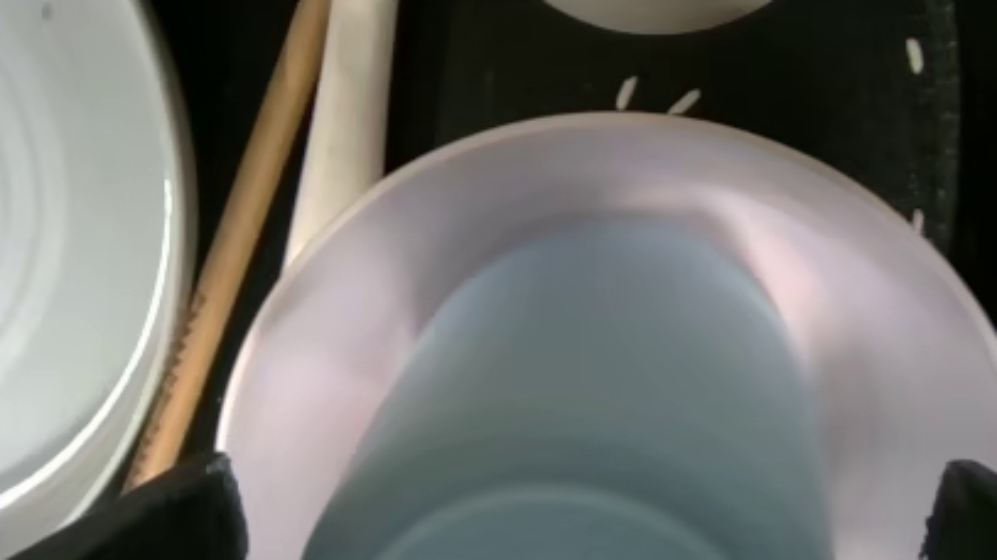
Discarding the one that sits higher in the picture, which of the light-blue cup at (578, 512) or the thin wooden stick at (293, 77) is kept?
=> the light-blue cup
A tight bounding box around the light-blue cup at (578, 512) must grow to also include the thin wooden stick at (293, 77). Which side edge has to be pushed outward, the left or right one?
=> left
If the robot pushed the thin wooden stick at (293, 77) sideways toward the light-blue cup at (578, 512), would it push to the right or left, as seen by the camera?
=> right
